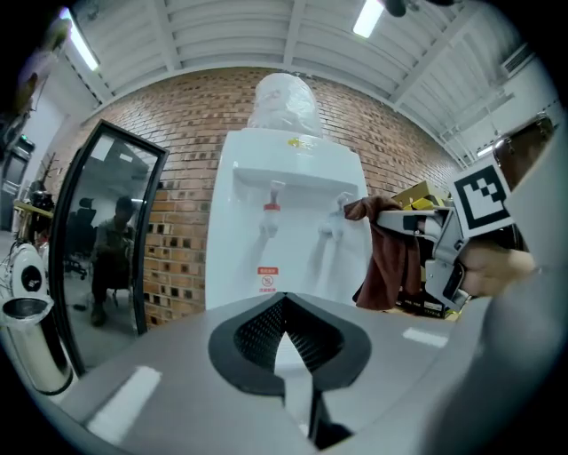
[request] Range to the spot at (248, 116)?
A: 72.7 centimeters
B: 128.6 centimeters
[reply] A: 72.7 centimeters
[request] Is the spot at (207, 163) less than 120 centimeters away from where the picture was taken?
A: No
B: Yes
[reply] B: Yes
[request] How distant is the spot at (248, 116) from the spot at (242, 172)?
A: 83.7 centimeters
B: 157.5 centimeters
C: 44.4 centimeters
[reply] A: 83.7 centimeters
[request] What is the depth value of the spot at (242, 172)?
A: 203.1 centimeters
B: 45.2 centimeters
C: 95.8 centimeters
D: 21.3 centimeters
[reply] D: 21.3 centimeters
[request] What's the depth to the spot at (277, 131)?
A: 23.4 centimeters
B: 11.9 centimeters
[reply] A: 23.4 centimeters
